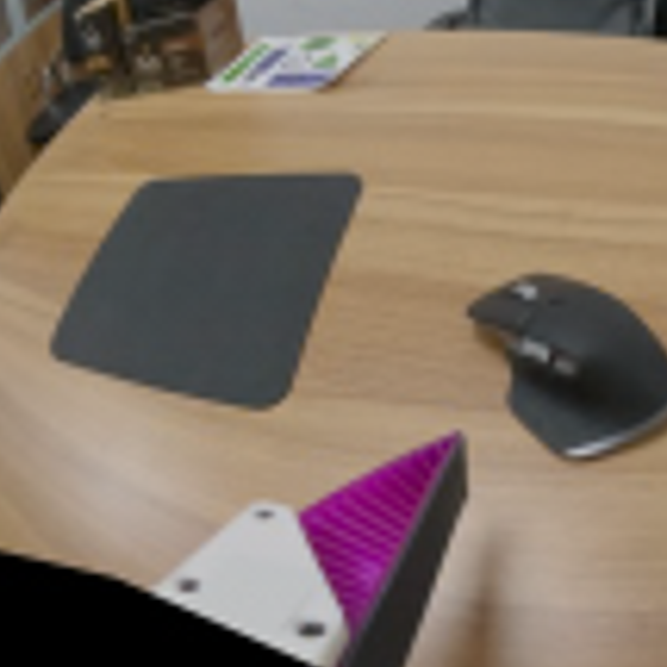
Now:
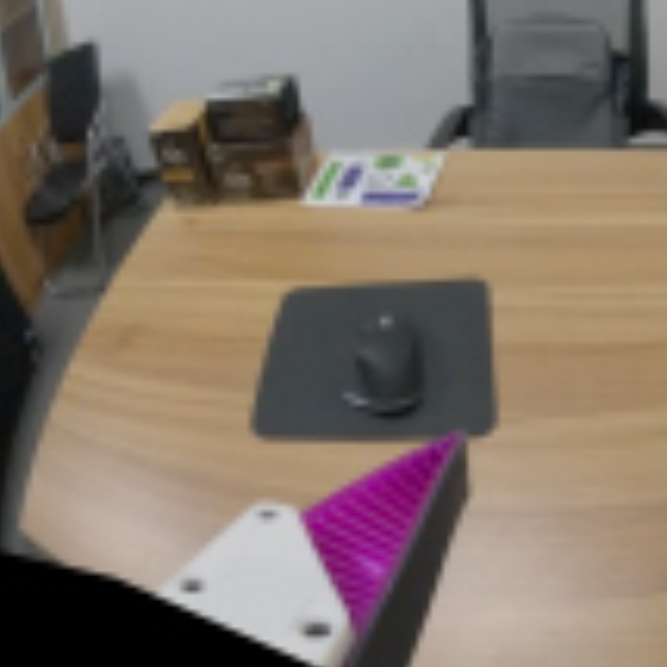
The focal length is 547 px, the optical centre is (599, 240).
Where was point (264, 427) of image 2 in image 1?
[60, 345]
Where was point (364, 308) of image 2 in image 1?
[208, 207]
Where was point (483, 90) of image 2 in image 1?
out of view
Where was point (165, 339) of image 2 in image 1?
[31, 237]
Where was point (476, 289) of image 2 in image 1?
[347, 188]
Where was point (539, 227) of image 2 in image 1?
[466, 115]
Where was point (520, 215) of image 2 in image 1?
[447, 99]
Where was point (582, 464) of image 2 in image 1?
hidden
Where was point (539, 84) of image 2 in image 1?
out of view
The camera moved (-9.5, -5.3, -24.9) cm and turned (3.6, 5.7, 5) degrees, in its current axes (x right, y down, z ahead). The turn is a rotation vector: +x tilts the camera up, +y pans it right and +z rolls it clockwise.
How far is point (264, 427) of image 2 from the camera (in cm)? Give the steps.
Match in image 1: (60, 345)
Lens distortion: too large to triangulate
Depth ≈ 44.1 cm
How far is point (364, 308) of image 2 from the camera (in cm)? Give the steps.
Match in image 1: (208, 207)
Lens distortion: too large to triangulate
Depth ≈ 57.6 cm
